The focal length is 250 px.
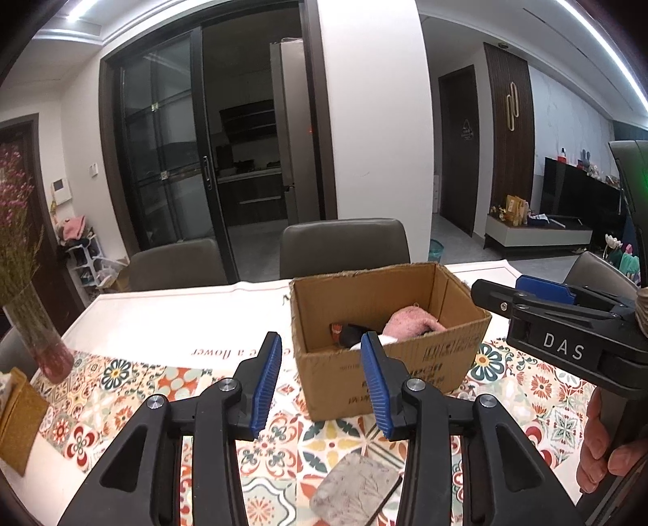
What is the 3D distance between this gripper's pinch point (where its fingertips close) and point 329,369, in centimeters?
12.6

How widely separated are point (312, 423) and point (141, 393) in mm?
329

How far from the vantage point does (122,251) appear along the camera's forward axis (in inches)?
57.06

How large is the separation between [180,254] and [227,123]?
3.108 m

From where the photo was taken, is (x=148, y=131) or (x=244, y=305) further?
(x=148, y=131)

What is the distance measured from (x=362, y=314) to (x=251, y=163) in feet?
11.447

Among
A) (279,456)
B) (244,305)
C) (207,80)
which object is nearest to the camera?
(279,456)

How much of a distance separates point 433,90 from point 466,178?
4.794ft

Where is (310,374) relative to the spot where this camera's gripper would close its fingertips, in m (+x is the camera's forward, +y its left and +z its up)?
(0.110, 0.011, -0.066)

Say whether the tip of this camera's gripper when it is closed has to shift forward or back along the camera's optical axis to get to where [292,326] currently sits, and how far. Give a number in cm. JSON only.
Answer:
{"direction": "forward", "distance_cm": 13.6}

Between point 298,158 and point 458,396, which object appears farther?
point 298,158

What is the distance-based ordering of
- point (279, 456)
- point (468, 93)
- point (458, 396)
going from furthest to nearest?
point (468, 93)
point (458, 396)
point (279, 456)

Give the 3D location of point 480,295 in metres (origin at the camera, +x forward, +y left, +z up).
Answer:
(0.142, -0.107, -0.013)

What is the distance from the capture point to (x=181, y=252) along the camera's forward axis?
68.3cm

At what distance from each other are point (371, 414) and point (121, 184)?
199.8cm

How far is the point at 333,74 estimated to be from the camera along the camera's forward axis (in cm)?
100.5

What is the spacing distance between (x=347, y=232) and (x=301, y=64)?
4.001 feet

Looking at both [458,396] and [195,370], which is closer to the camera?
[458,396]

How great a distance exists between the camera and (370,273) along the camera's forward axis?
0.359m

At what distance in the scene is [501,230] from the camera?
6.317ft

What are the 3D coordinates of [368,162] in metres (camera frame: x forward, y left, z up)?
(1.263, -0.260, 0.625)

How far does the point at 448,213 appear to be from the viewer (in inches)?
123.25

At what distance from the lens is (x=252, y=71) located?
2.422 m

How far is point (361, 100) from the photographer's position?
42.64 inches

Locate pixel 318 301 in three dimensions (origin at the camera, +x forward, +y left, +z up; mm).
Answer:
(372, 5, -39)

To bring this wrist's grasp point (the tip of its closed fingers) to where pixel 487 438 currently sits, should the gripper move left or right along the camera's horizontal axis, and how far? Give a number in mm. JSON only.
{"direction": "right", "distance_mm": 49}

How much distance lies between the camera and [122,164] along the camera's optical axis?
1.227 metres
